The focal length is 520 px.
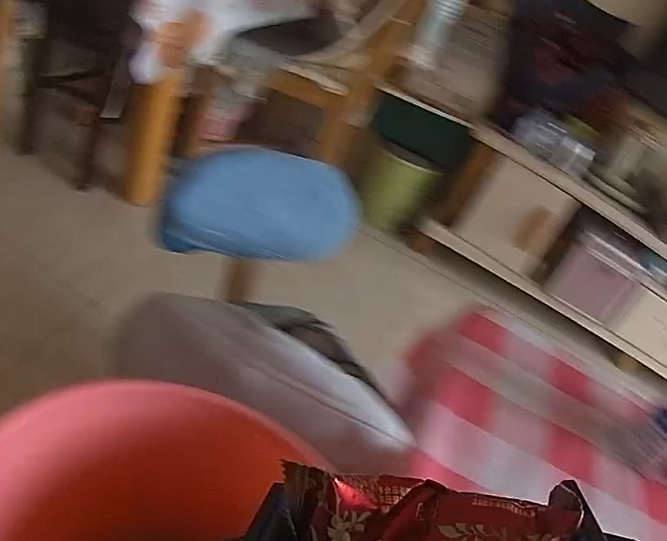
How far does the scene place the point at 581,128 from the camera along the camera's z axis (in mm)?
1366

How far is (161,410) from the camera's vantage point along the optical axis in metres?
0.24

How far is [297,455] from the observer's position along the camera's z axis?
23.5 cm

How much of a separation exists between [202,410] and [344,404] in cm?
11.6

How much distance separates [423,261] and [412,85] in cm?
54.4

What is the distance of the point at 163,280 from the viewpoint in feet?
3.60

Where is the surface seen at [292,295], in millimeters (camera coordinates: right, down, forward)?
(-95, 56, 1212)

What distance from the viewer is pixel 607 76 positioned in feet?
3.97

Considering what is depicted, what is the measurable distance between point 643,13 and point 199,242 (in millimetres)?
1498

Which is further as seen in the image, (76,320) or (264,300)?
(264,300)

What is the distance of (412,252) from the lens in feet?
5.12

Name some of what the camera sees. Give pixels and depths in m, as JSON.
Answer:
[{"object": "pink basin", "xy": [34, 480], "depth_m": 0.210}]

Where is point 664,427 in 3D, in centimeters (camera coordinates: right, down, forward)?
(28.9, 13.2, 36.9)

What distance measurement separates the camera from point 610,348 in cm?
148.9

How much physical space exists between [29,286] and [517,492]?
998mm

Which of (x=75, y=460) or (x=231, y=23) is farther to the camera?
(x=231, y=23)

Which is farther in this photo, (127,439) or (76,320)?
(76,320)

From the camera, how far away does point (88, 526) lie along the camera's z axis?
249mm
